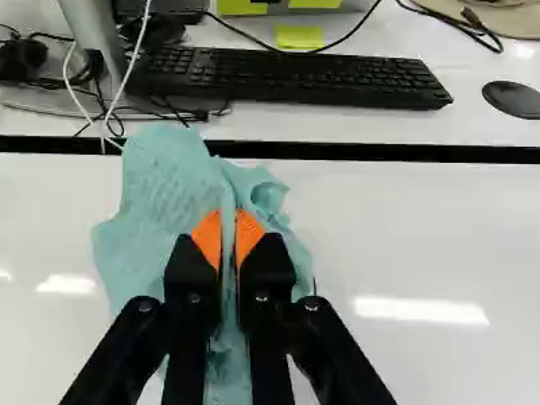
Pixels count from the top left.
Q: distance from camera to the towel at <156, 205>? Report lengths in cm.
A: 19.0 centimeters
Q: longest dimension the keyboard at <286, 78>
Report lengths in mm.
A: 427 millimeters
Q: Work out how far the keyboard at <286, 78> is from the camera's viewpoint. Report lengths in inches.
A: 17.6 inches
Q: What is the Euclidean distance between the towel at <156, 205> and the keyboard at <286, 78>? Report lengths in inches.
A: 12.7 inches
